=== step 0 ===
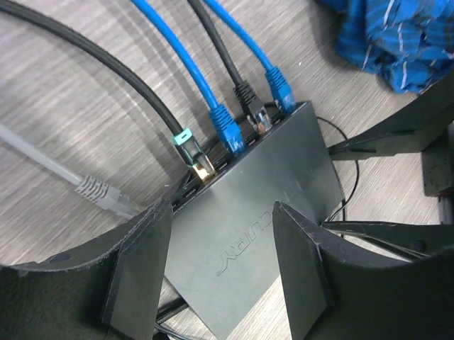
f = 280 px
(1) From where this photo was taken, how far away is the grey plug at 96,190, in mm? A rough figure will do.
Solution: 157 mm
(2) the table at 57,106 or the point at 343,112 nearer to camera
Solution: The table at 57,106
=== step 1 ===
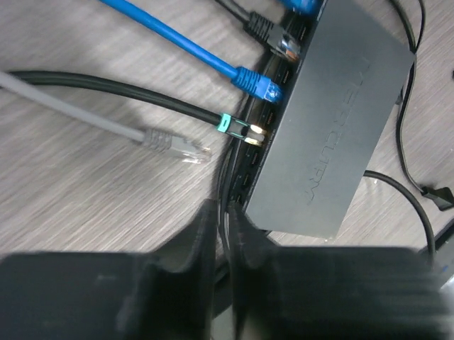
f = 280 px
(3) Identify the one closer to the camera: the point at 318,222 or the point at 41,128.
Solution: The point at 41,128
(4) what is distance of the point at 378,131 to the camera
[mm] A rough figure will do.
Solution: 220 mm
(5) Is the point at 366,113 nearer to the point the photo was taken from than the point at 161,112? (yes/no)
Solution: No
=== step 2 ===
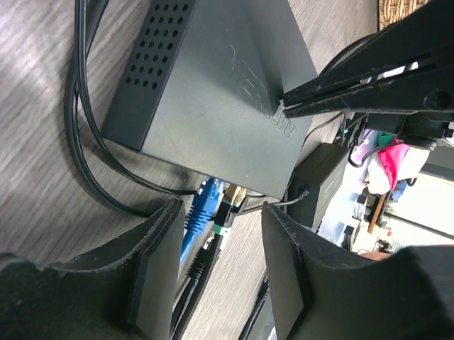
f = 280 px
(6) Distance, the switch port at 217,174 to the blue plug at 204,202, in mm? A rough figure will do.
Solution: 22 mm
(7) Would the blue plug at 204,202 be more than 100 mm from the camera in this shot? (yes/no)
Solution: Yes
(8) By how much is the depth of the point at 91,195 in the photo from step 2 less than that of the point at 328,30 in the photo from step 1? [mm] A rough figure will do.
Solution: 57 mm
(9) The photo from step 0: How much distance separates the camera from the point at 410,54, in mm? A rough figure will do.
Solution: 265 mm
